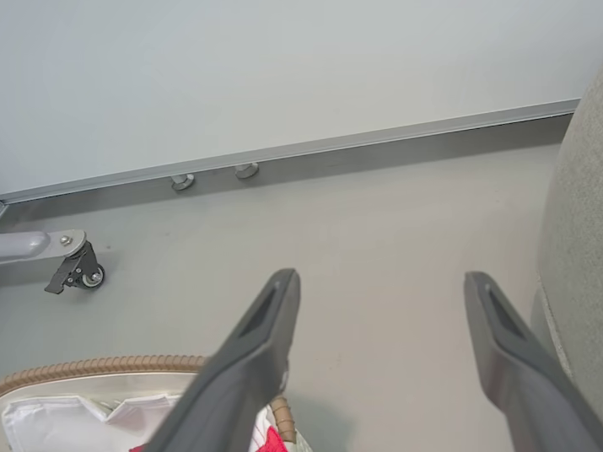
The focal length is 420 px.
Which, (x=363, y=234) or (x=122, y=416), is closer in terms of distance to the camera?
(x=122, y=416)

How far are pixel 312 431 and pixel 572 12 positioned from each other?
1.600 ft

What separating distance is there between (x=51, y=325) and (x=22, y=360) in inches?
2.08

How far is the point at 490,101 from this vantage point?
0.474 m

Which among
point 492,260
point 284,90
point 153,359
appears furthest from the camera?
point 284,90

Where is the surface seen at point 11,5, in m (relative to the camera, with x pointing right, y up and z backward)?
(-0.302, 0.231, -0.483)

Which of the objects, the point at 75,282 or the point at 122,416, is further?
the point at 75,282

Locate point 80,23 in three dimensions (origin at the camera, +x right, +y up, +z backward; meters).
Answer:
(-0.234, 0.216, -0.487)

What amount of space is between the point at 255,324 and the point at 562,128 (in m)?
0.591

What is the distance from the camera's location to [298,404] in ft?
1.324

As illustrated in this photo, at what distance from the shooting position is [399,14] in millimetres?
424

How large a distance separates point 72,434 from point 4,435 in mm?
51

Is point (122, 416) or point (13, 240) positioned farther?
point (13, 240)

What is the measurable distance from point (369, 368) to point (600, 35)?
1.388 feet

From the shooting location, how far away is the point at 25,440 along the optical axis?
14.18 inches

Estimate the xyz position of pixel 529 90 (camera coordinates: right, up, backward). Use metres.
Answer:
(0.264, 0.159, -0.455)

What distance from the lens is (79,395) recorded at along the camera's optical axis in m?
0.353

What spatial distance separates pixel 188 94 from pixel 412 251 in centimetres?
33.1

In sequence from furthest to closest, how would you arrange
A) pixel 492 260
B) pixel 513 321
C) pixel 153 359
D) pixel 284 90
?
pixel 284 90 > pixel 492 260 > pixel 153 359 > pixel 513 321

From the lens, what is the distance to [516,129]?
0.555 metres

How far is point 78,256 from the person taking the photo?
1.931 feet

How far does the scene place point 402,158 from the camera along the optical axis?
59.2 centimetres

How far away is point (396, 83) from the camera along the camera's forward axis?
0.479 meters
